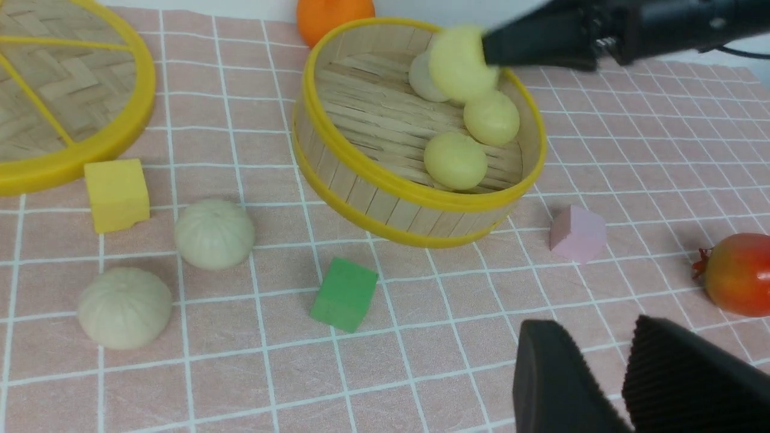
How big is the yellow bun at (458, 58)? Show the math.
Real span: about 5.2 cm
Edges: (447, 28), (474, 97)
Apparent span = sqrt((474 - 447)^2 + (97 - 28)^2) = 74 px
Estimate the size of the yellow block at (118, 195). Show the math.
Real span: about 4.6 cm
Edges: (112, 160), (124, 229)
Apparent span = sqrt((124 - 112)^2 + (229 - 160)^2) = 70 px
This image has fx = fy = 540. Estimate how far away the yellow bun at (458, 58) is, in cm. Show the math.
Depth = focal length * real span / apparent span = 540 * 5.2 / 74 = 37.9 cm
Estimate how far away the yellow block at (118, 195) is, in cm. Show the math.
Depth = focal length * real span / apparent span = 540 * 4.6 / 70 = 35.5 cm
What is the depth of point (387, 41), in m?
0.51
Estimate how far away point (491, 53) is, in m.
0.37
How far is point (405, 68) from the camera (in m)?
0.52
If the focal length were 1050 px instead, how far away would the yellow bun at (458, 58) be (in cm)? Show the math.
Depth = focal length * real span / apparent span = 1050 * 5.2 / 74 = 73.8 cm
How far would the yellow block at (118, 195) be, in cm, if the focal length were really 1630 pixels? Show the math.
Depth = focal length * real span / apparent span = 1630 * 4.6 / 70 = 107.1 cm
